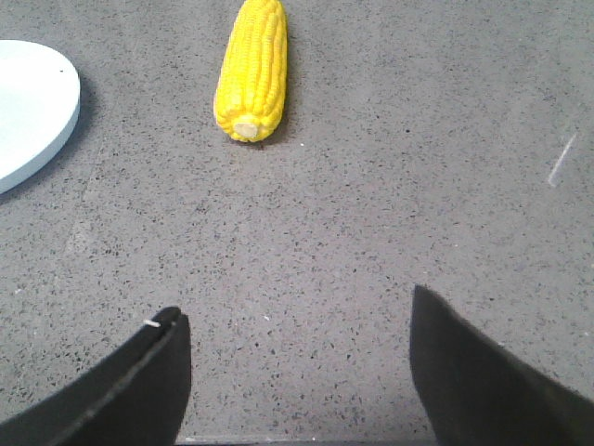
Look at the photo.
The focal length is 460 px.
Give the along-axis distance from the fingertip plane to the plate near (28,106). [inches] 11
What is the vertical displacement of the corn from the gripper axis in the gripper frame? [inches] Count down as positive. -2
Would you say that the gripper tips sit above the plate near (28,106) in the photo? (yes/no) no
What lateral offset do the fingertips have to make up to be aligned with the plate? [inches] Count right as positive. -9
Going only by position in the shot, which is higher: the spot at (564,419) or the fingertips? the fingertips
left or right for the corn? left
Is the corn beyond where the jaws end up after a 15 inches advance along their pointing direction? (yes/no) no
